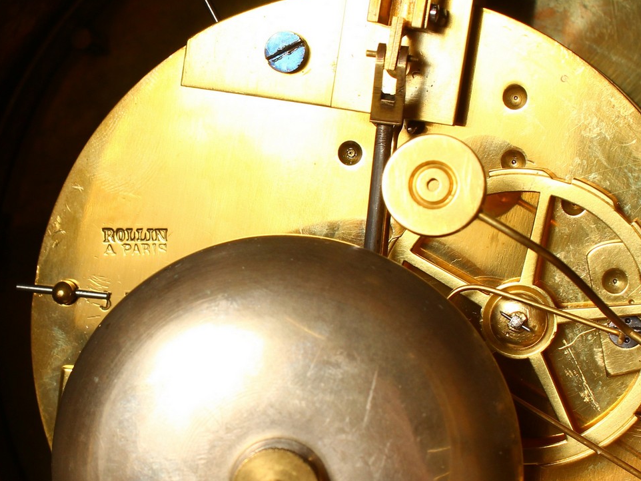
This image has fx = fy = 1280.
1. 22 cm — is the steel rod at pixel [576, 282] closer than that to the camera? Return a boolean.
True
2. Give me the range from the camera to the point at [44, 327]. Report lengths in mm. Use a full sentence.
Looking through the camera, the point at [44, 327] is about 197 mm away.
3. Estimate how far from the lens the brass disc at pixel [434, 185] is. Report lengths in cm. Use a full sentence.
From the lens, the brass disc at pixel [434, 185] is about 15.5 cm away.
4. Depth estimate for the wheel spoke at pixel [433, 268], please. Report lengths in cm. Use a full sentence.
The range from the camera to the wheel spoke at pixel [433, 268] is 17.9 cm.
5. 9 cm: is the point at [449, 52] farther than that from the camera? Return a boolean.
True
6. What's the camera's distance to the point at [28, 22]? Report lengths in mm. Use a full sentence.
The z-distance from the camera to the point at [28, 22] is 217 mm.
